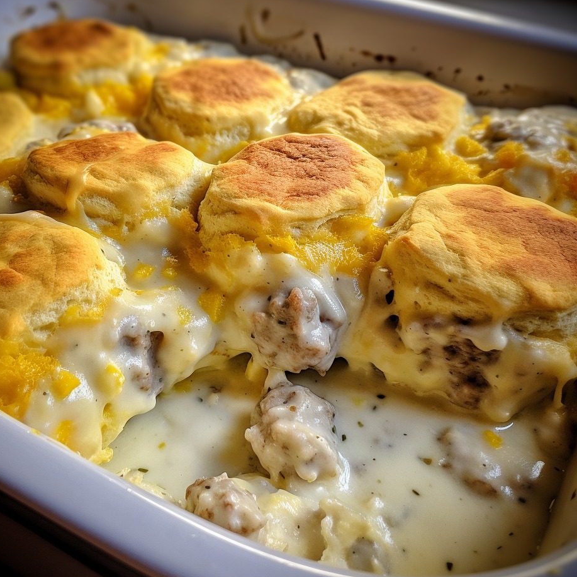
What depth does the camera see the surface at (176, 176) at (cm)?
The surface at (176, 176) sits about 34.9 centimetres away.
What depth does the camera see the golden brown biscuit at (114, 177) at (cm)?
The golden brown biscuit at (114, 177) sits about 34.5 centimetres away.
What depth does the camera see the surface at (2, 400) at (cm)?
The surface at (2, 400) sits about 30.6 centimetres away.
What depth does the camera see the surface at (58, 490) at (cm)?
The surface at (58, 490) sits about 27.4 centimetres away.
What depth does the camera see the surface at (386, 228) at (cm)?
The surface at (386, 228) sits about 34.7 centimetres away.
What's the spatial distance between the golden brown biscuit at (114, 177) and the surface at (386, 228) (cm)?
Estimated: 9.7 centimetres.
